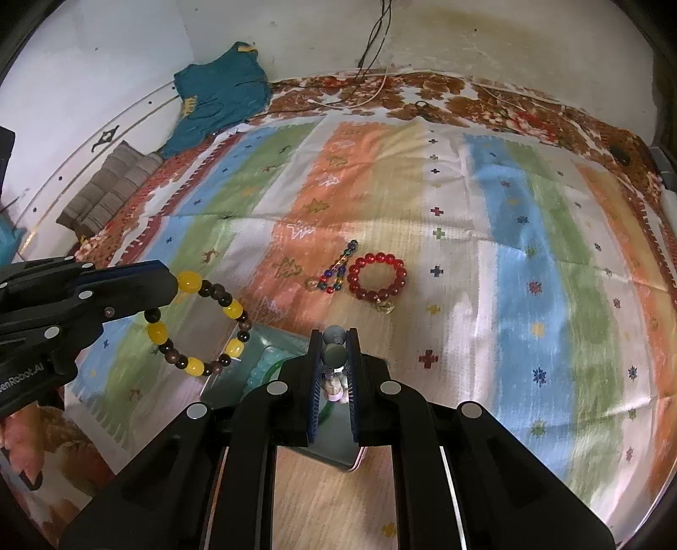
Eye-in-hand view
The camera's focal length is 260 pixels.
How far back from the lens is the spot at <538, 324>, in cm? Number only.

23.7

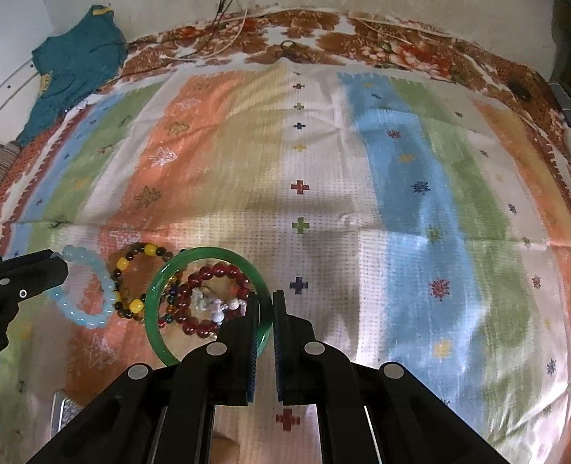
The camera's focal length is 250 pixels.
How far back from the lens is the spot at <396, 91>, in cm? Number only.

39.9

